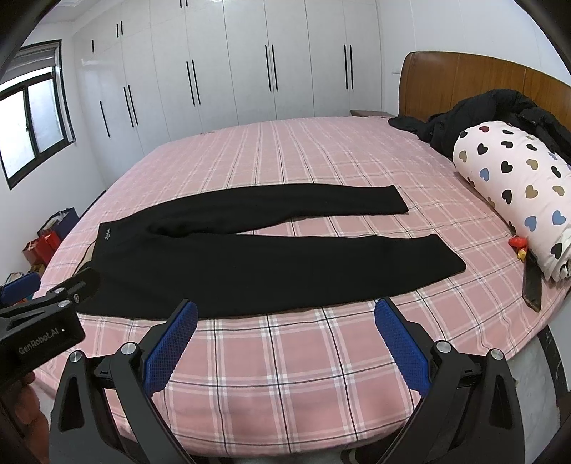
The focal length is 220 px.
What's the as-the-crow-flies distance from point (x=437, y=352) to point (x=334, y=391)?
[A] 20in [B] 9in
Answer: [B]
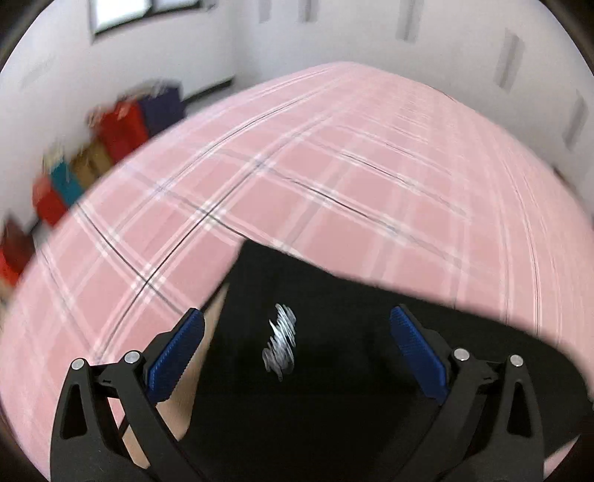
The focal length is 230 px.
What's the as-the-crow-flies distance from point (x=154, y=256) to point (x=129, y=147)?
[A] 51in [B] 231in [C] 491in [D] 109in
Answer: [A]
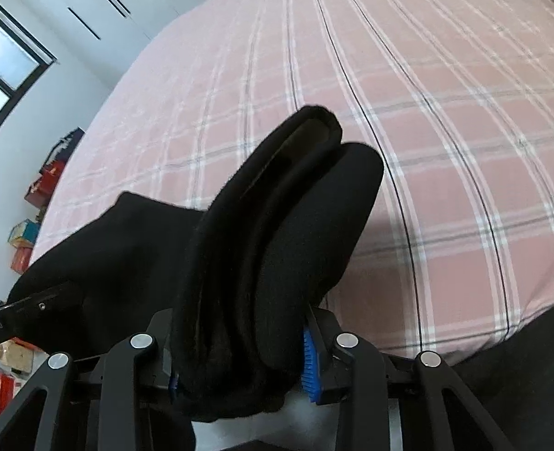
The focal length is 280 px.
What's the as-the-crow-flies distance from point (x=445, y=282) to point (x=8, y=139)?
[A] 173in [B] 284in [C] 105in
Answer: [C]
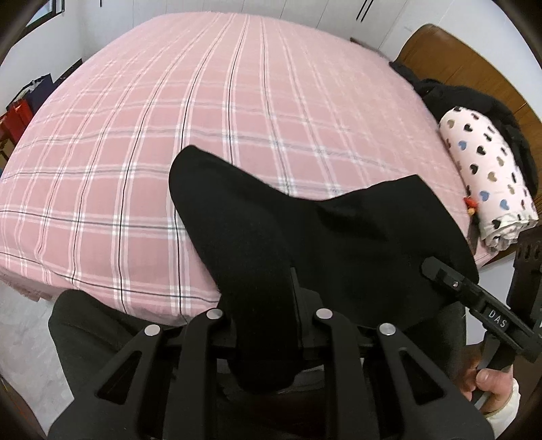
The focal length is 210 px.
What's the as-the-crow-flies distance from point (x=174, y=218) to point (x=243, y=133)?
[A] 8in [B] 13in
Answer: [A]
